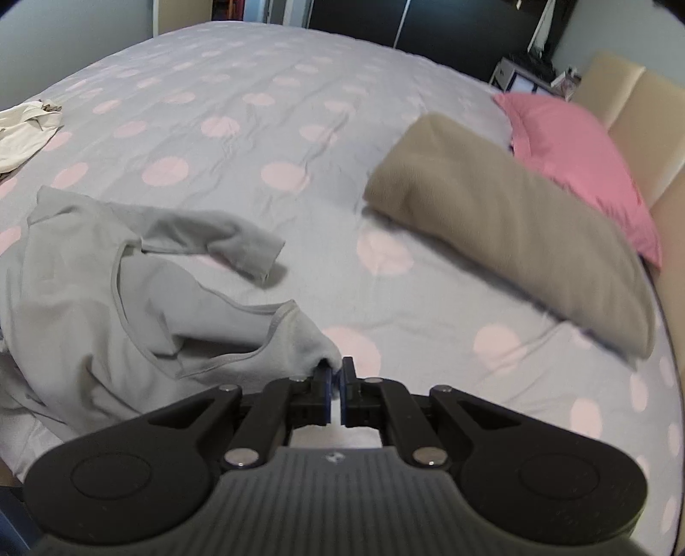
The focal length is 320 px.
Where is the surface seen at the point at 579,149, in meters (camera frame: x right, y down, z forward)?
(0.606, -0.345, 0.576)

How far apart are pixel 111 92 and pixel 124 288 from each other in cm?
73.0

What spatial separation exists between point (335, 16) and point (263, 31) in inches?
43.01

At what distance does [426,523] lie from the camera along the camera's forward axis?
0.040 meters

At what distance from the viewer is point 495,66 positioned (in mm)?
1551

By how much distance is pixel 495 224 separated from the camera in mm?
369

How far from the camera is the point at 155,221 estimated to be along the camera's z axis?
0.998 feet

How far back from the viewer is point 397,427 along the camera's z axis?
0.227 ft

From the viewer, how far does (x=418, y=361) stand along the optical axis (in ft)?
1.011

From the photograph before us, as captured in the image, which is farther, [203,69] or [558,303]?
[203,69]

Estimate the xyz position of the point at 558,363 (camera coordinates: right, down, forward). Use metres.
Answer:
(0.284, 0.099, 0.331)

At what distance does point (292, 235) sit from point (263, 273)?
77 mm

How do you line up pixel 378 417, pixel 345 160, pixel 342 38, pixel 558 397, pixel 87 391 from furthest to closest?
pixel 342 38 → pixel 345 160 → pixel 558 397 → pixel 87 391 → pixel 378 417

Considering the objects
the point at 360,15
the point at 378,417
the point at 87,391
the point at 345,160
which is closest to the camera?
the point at 378,417

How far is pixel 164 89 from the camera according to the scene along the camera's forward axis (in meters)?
0.560

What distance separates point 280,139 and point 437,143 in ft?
0.832

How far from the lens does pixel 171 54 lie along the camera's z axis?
0.736m

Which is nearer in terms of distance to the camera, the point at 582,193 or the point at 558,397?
the point at 558,397

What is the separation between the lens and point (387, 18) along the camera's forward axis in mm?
1578

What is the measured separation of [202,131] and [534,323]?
0.593 m

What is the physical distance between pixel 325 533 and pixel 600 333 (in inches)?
19.27

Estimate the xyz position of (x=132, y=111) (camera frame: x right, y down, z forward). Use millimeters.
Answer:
(-421, -361, 484)

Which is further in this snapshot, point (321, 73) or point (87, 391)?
point (321, 73)
